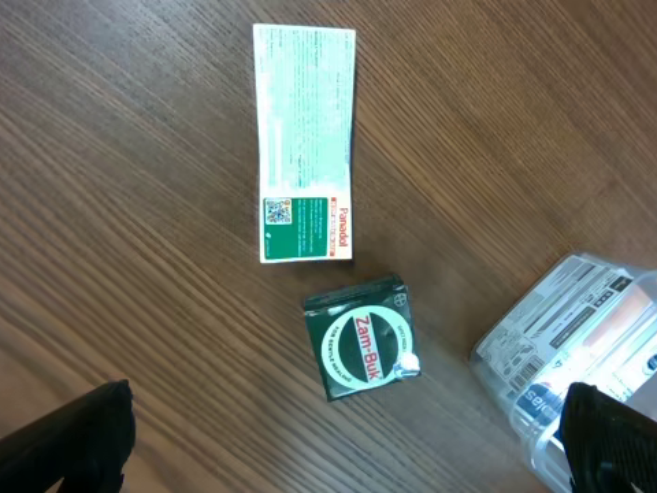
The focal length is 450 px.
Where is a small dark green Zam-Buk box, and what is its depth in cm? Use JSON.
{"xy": [359, 319], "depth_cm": 25.8}
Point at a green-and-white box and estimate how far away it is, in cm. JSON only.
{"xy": [304, 55], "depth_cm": 21.9}
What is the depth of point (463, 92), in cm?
26.6
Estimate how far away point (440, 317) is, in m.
0.297
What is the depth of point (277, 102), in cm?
22.1
